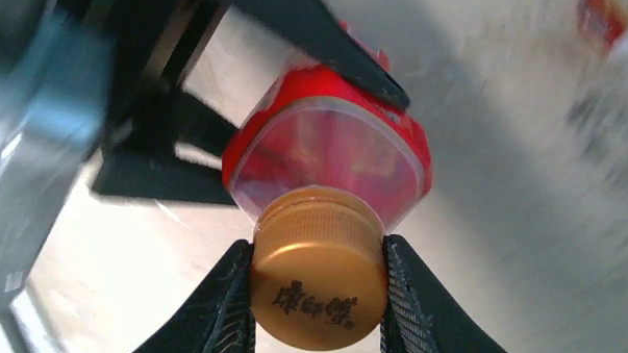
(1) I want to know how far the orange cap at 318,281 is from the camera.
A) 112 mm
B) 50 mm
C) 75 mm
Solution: C)
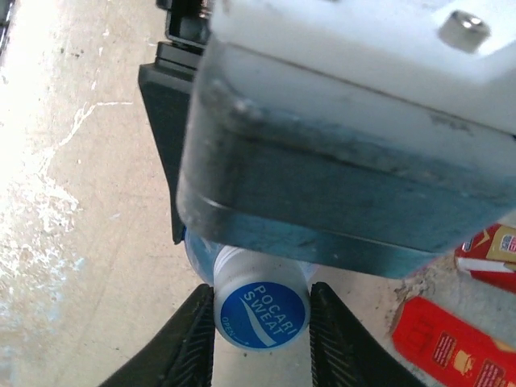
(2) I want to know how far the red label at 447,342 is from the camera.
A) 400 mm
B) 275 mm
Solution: B)
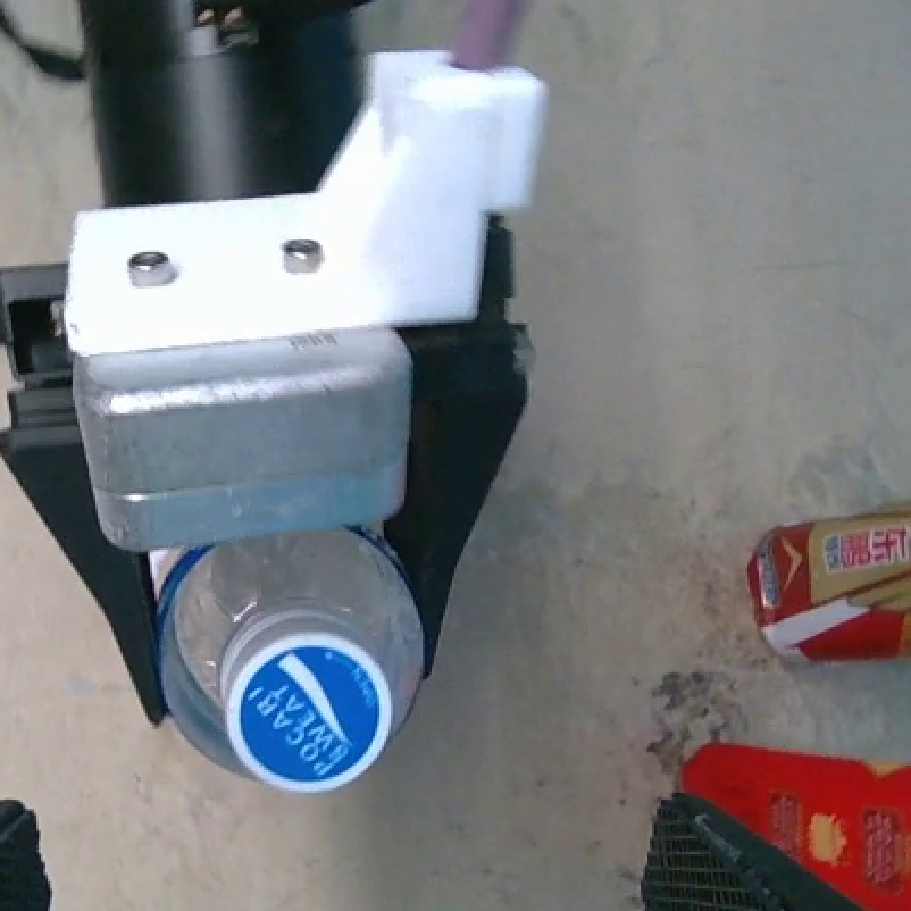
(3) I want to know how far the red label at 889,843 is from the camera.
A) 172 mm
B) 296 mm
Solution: B)
